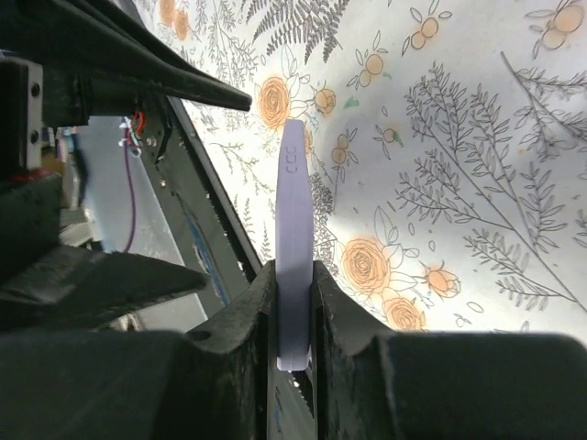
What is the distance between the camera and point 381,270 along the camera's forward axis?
23.6 cm

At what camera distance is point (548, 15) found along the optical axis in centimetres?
14.8

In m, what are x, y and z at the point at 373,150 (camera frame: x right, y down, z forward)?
(0.048, -0.046, 0.224)

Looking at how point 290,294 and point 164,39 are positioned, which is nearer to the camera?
point 290,294

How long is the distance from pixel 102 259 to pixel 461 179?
0.188m

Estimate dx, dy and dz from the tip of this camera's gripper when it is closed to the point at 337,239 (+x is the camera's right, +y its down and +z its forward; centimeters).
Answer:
(3.1, -0.8, 11.2)

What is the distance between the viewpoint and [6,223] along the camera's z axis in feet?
0.464

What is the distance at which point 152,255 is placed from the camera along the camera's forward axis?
0.564 metres

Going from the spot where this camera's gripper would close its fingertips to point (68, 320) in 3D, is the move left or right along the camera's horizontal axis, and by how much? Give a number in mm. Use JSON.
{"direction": "left", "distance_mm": 89}

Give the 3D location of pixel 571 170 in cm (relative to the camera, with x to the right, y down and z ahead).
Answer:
(11.7, -2.3, 15.1)

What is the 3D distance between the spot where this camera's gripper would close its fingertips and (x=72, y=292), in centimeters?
9.3

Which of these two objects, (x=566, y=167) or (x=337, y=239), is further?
(x=337, y=239)

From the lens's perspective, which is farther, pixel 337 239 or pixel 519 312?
pixel 337 239

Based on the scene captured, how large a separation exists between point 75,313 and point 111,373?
0.134 meters

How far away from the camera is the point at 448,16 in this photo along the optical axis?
17.7 cm

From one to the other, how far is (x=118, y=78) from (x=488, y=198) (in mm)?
169

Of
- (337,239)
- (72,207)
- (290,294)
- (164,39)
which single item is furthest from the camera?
(72,207)

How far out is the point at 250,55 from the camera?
0.298 m

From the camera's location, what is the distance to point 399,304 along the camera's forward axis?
23.0cm

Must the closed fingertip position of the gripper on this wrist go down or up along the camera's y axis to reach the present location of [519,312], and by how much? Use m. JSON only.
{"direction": "down", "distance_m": 0.025}

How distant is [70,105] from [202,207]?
0.187 m

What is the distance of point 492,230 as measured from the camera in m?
0.180

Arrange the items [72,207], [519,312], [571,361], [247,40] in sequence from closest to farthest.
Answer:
[571,361], [519,312], [247,40], [72,207]

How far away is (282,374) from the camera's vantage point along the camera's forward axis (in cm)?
34.5

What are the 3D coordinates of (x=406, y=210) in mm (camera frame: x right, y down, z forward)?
(65, -8, 214)

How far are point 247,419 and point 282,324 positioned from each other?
0.182 feet

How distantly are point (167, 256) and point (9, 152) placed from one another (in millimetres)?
379
